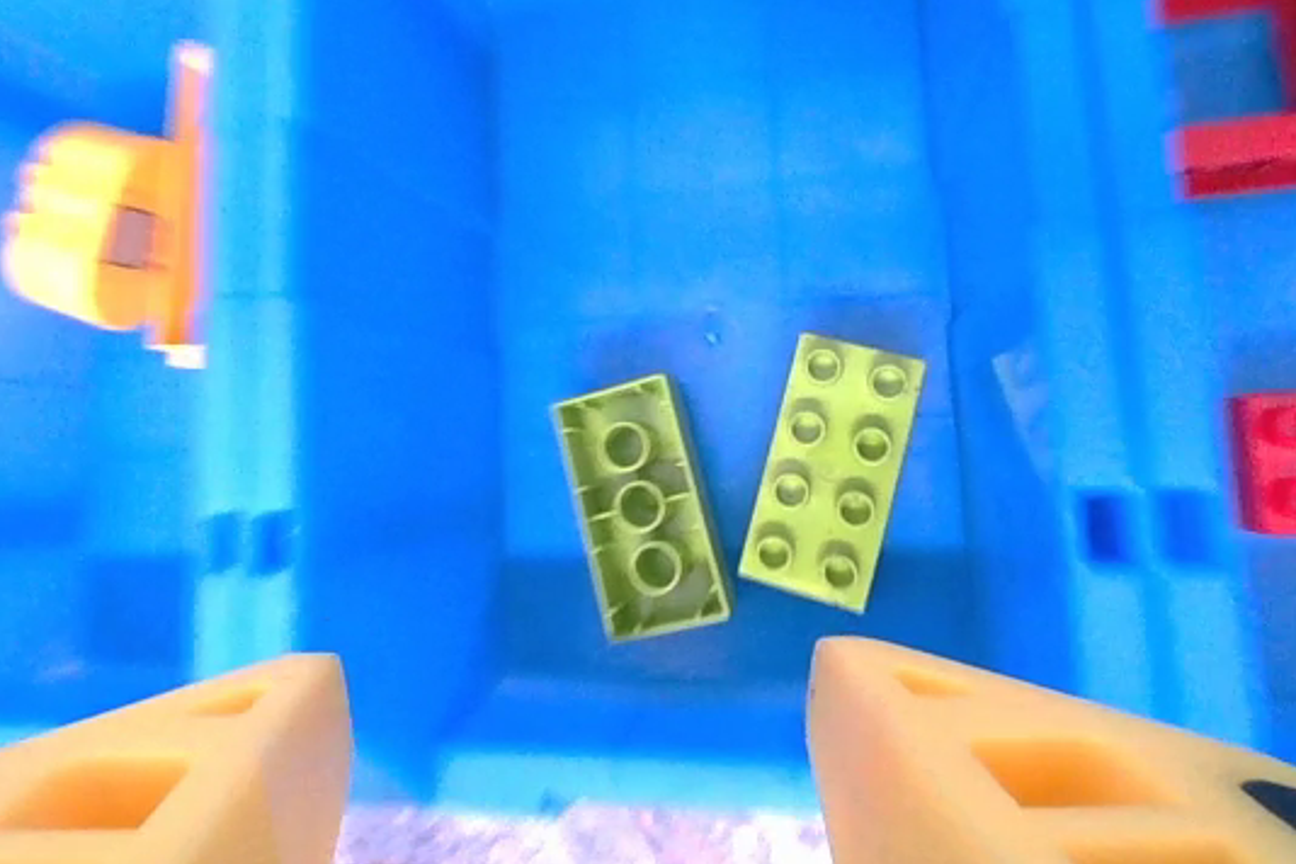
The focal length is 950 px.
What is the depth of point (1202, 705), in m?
0.13
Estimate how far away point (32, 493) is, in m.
0.31
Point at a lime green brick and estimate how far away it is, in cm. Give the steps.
Position in the image: (656, 571)
Edge pixels: (607, 390), (672, 629)
Size in pixels = sqrt((672 - 607)^2 + (629 - 390)^2) = 248 px
Physical size ≈ 6.5 cm
Distance = focal length * physical size / size in pixels = 950 * 6.5 / 248 = 24.9 cm
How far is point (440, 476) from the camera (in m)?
0.24
